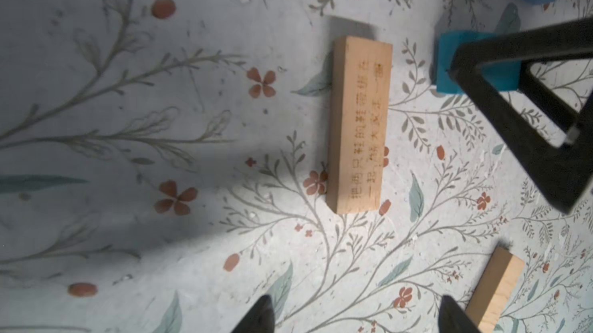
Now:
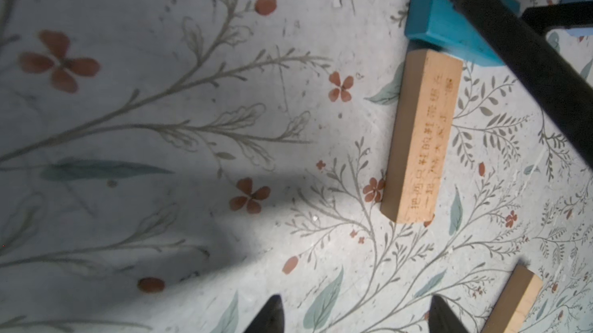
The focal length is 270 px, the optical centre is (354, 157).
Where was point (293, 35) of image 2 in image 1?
[199, 35]
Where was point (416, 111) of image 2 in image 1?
[343, 100]
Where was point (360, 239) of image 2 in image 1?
[307, 233]
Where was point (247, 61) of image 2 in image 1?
[151, 66]
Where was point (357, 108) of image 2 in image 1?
[283, 102]
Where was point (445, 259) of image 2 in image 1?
[409, 246]
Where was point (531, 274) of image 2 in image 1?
[510, 256]
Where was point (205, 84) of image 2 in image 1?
[109, 93]
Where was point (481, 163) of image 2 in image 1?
[438, 146]
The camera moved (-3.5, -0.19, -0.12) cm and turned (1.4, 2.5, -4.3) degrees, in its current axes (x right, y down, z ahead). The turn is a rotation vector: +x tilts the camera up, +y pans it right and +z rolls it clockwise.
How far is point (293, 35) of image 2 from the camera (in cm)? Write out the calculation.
Match in image 1: (199, 35)
Lens distortion: small, but non-square pixels can throw off triangulation
Depth by eye: about 9.7 cm
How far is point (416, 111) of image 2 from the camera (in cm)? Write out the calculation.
Match in image 1: (343, 100)
Lens distortion: small
With the camera's turn undone = (343, 100) rotated by (-1.4, -2.5, 4.3) degrees = (335, 106)
Parallax in x = 335 - 416 = -81 px
Pixels from centre = 335 - 354 = -19 px
Depth = (focal length * move right - pixels from centre * move ahead) / parallax = (270 * (-3.5) - (-19) * (-0.12)) / (-81) = (-945 - 2.28) / (-81) = -947.28 / (-81) = 11.7 cm
